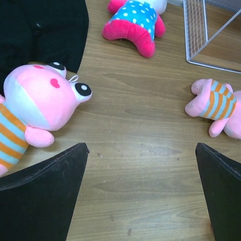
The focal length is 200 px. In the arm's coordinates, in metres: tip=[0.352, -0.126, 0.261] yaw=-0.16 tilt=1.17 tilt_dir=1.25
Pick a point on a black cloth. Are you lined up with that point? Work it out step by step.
Black cloth: at (32, 30)
Where the gripper would land if lowered straight down: (99, 164)
Gap right in the picture ≈ -0.141 m
Gap up in the picture ≈ 0.239 m
Picture right, in the arm's axes = (cos(yaw), sin(yaw)) = (cos(-0.16), sin(-0.16)) = (0.987, -0.159)
Picture up, in the arm's axes = (-sin(yaw), cos(yaw)) = (0.159, 0.987)
Move = gap right × picture right + gap up × picture up = -0.141 × (0.987, -0.159) + 0.239 × (0.159, 0.987) = (-0.101, 0.258) m
Goal = tip + move = (0.352, -0.126) + (-0.101, 0.258) = (0.251, 0.132) m
Distance to move = √((-0.101)² + 0.258²) = 0.277 m
Lined up (within 0.02 m)? 0.277 ≥ 0.02, so no
